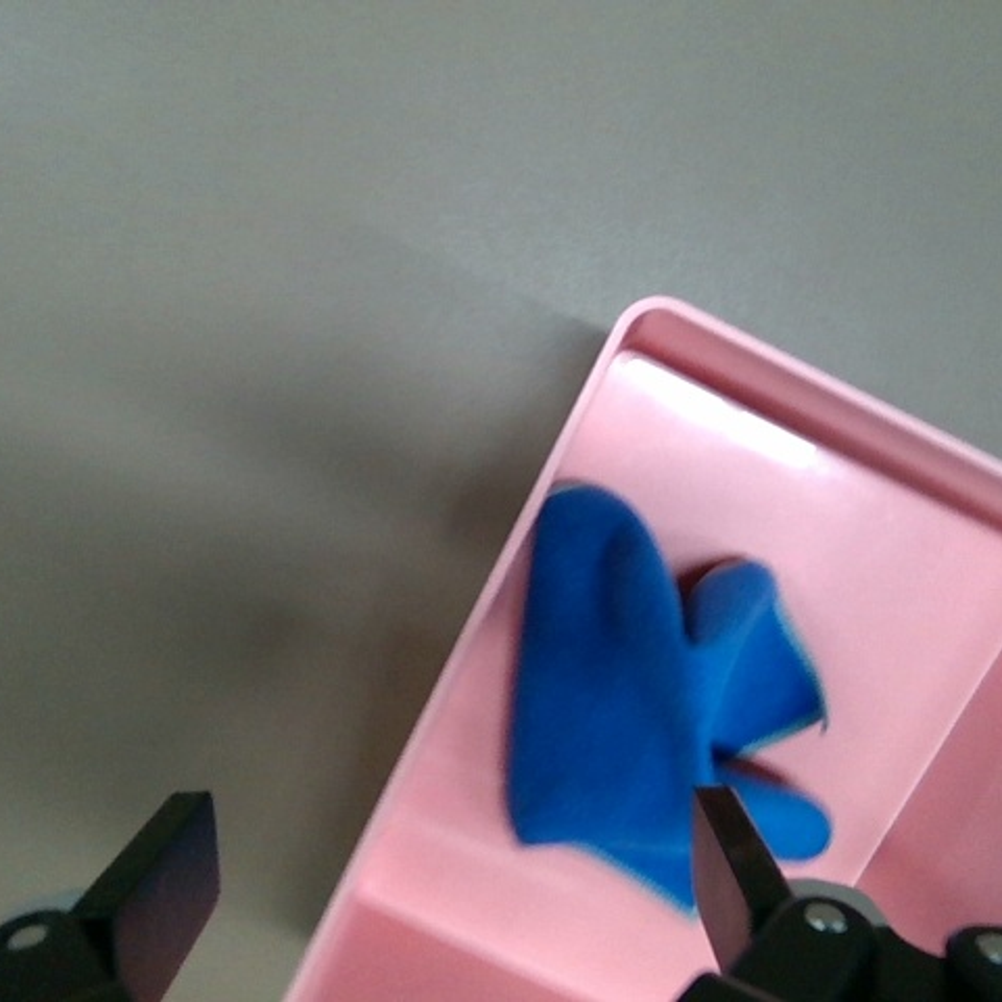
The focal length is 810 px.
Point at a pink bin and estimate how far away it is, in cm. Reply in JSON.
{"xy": [986, 621], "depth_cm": 36.4}
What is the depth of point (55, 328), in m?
0.362
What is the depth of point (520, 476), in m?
0.364
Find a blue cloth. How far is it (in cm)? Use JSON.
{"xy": [641, 689], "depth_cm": 31.0}
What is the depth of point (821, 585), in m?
0.365
